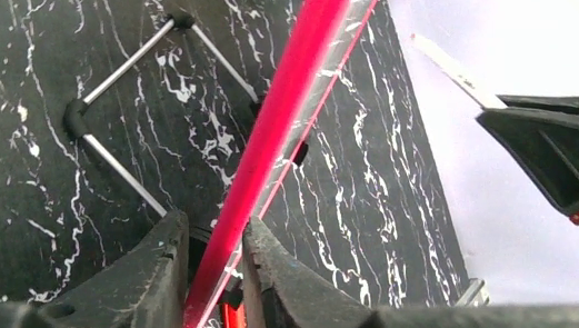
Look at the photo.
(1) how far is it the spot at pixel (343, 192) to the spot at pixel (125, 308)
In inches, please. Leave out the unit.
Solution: 18.5
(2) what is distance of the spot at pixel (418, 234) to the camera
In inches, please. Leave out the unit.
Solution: 26.6
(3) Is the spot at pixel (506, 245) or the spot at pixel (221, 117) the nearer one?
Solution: spot at pixel (221, 117)
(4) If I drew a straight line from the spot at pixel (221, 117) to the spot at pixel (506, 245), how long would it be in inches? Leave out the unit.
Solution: 22.7
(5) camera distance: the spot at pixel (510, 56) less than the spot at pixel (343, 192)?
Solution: no
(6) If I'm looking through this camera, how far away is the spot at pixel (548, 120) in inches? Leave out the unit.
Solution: 12.5
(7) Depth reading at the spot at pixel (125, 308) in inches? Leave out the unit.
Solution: 2.9
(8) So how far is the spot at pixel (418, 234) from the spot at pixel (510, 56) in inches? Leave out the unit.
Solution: 12.0
